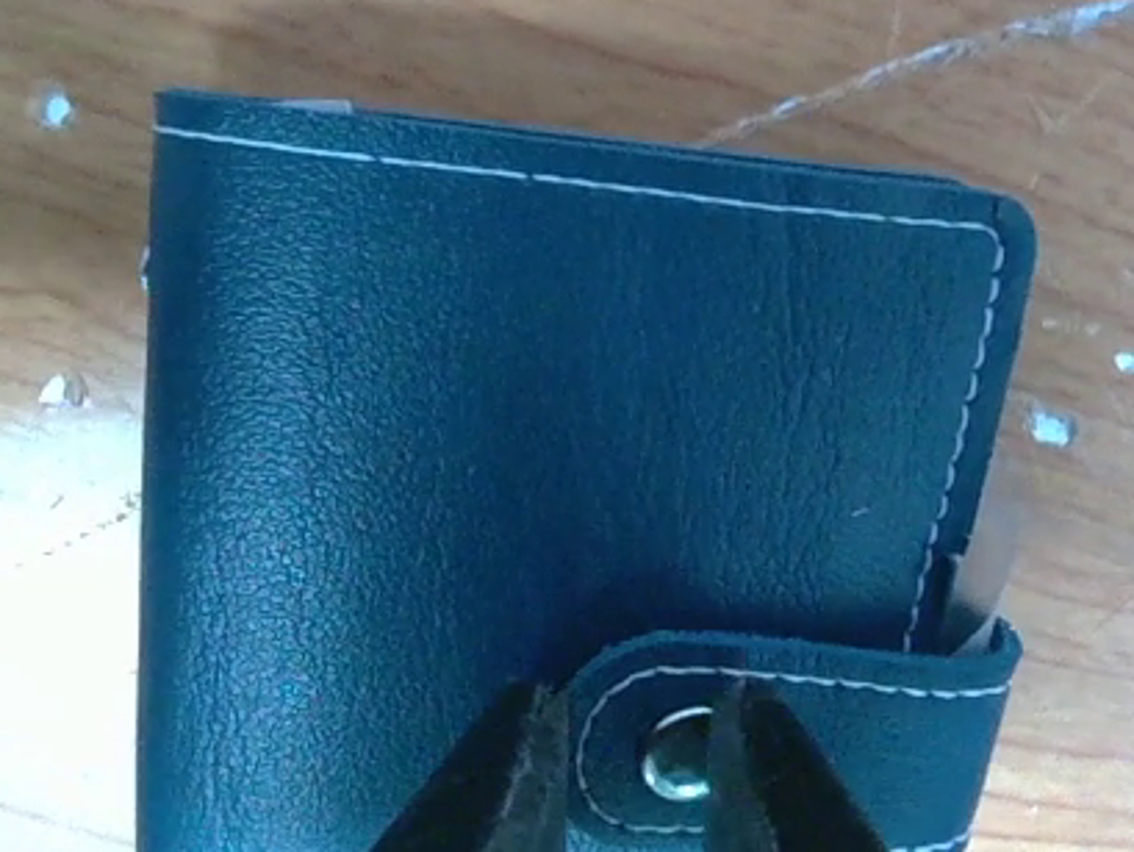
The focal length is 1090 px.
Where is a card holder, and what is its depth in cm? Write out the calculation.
Location: (619, 420)
Opposite edges: (143, 559), (942, 584)
Apparent size = √((942 − 143)² + (584 − 559)²) = 799 px
Real size ≈ 7.2 cm
Depth = focal length × real size ÷ apparent size = 1090 × 7.2 ÷ 799 = 9.8 cm
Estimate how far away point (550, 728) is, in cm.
8.0
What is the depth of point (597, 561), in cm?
9.5
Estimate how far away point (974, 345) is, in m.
0.097
